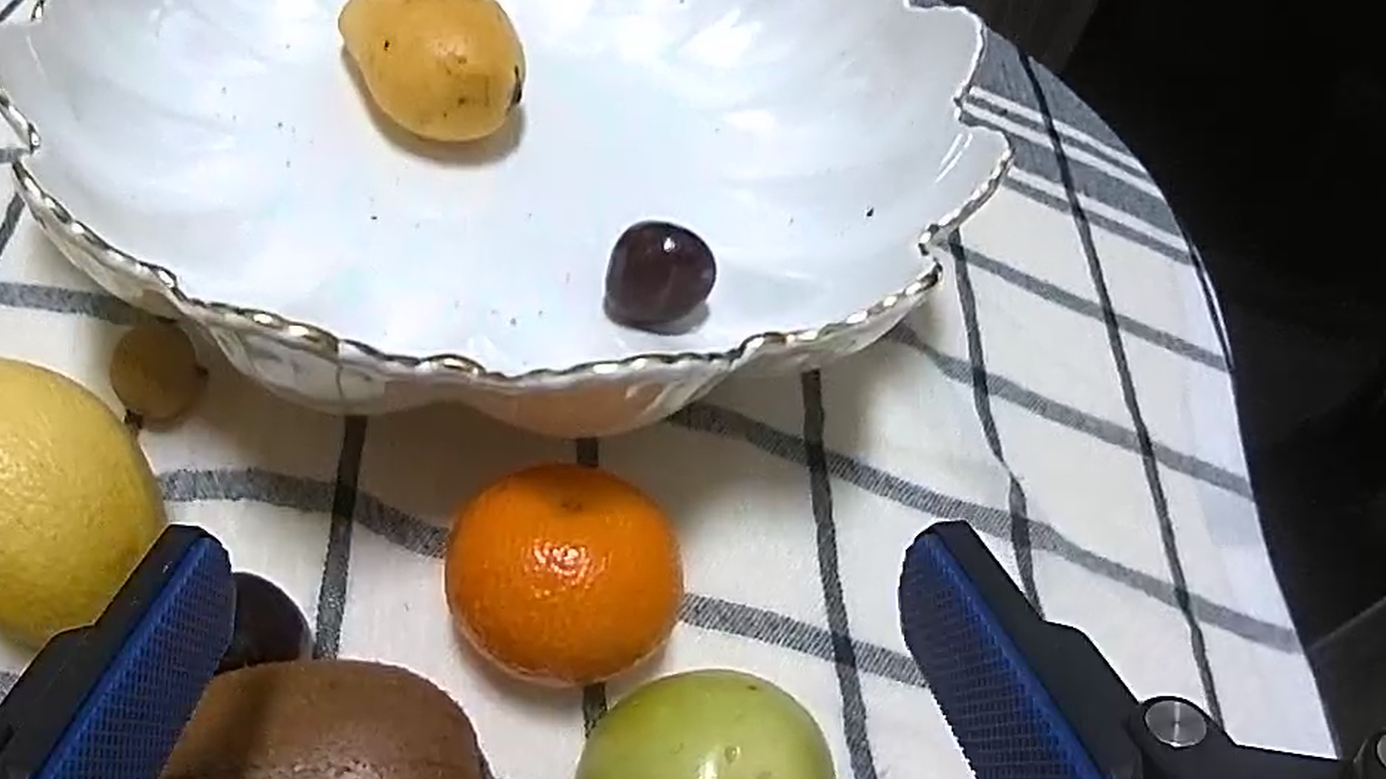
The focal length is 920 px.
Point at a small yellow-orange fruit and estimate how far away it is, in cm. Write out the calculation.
Location: (430, 59)
Edges: (366, 91), (511, 19)
Span in pixels = √((511 − 366)² + (91 − 19)²) = 162 px
True span ≈ 4.8 cm
Depth = focal length × true span / span in pixels = 920 × 4.8 / 162 = 27.3 cm
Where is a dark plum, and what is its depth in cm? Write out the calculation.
Location: (660, 274)
Edges: (647, 330), (674, 224)
Span in pixels = √((674 − 647)² + (330 − 224)²) = 109 px
True span ≈ 2.8 cm
Depth = focal length × true span / span in pixels = 920 × 2.8 / 109 = 23.6 cm
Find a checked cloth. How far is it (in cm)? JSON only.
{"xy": [1072, 385], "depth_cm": 25.8}
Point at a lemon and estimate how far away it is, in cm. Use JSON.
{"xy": [20, 496], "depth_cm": 14.0}
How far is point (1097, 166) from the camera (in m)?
0.34
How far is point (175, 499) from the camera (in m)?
0.20
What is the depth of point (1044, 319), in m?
0.28
